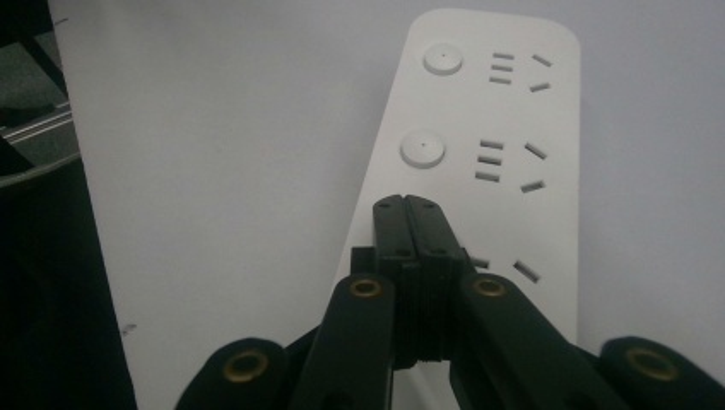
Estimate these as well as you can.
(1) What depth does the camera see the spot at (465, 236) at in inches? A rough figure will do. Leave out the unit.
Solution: 4
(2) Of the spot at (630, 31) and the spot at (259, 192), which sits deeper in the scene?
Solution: spot at (630, 31)
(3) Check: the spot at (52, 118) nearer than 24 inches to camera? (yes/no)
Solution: no
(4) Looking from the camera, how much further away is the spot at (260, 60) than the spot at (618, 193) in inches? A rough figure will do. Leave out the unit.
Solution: 2
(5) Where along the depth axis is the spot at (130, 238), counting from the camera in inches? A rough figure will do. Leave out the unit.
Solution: 6
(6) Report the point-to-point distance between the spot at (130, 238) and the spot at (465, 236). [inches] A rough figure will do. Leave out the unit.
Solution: 5
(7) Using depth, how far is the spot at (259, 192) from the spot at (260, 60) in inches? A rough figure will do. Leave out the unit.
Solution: 3
